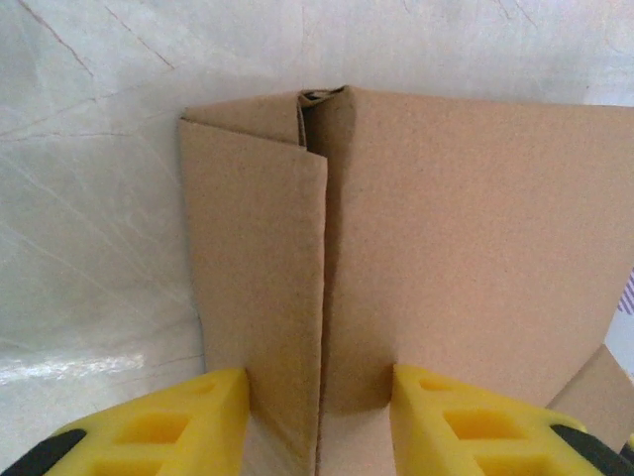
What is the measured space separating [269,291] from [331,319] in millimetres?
14

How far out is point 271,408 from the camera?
9.0 centimetres

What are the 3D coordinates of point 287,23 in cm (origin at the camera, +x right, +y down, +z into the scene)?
(-0.6, -5.6, 10.0)

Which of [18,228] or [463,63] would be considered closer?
[18,228]

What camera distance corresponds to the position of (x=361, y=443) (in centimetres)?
9.6

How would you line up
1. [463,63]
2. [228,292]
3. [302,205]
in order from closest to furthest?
[302,205] < [228,292] < [463,63]

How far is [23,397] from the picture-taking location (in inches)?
3.56

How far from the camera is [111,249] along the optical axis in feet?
0.30

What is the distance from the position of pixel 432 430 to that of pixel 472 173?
57 millimetres

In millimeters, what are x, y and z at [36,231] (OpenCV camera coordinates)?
(-58, -2, 81)

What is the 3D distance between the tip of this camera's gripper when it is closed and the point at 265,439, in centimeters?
1.9

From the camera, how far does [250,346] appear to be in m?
0.09

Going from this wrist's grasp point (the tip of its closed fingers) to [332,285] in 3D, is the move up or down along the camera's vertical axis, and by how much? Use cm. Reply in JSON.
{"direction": "up", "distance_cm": 2.7}

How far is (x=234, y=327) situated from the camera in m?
0.10

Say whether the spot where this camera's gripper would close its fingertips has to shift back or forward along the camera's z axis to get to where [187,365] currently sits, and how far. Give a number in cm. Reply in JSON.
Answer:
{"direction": "forward", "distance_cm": 2.6}

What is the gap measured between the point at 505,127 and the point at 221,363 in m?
0.10

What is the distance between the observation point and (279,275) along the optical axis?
75 millimetres

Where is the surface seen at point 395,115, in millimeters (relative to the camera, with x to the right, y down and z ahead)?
(15, -22, 69)

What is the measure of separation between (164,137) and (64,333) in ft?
0.17

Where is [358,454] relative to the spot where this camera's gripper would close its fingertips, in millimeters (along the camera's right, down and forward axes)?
(11, 19, 4)

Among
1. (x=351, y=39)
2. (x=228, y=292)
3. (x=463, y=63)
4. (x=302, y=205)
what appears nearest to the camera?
(x=302, y=205)

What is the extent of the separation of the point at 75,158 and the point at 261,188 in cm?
4.1

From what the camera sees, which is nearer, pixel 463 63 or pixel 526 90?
pixel 463 63

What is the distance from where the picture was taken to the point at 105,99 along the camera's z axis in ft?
0.26

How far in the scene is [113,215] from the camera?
0.09m

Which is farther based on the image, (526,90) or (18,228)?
(526,90)

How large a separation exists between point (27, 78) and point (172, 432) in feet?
0.23
